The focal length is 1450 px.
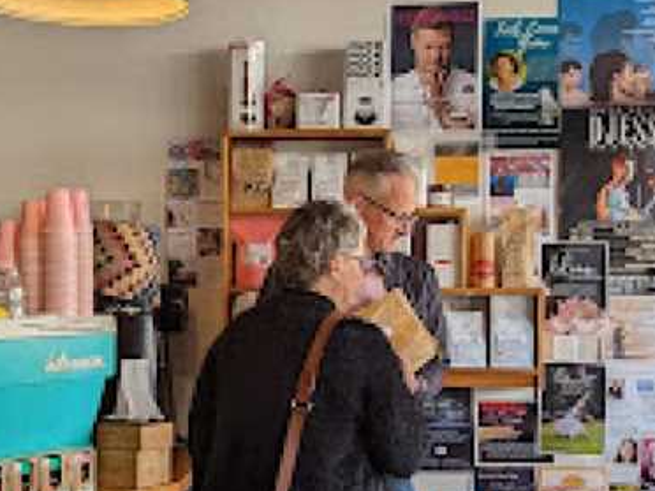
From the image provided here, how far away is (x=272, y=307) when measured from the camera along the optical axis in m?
3.23

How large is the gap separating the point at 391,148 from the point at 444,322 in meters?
0.74

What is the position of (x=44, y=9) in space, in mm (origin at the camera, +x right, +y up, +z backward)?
(-845, 707, -4318)

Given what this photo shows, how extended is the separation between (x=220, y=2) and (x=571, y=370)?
186 centimetres

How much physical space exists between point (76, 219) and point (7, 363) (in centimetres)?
92

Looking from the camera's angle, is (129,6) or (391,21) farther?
(391,21)

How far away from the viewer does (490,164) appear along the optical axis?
5343mm

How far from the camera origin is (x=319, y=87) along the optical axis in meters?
5.42

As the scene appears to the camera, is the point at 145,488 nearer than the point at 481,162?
Yes

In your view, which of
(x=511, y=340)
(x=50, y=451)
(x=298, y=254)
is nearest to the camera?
(x=298, y=254)

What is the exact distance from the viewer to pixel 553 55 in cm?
534

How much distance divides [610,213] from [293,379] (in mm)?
2457

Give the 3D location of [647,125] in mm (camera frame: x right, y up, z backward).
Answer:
(1126, 422, -5306)

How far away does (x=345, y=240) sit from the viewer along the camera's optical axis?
10.6ft

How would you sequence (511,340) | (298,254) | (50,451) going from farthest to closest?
(511,340) → (50,451) → (298,254)

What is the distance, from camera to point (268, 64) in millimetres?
5432

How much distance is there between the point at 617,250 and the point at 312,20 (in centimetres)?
139

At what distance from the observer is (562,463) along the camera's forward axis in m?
5.30

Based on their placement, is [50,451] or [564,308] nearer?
[50,451]

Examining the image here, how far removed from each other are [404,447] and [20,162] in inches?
110

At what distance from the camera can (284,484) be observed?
3.11 meters

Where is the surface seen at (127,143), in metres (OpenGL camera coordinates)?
(-0.76, 0.39, -5.47)

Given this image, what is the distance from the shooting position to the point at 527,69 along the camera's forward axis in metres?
5.34
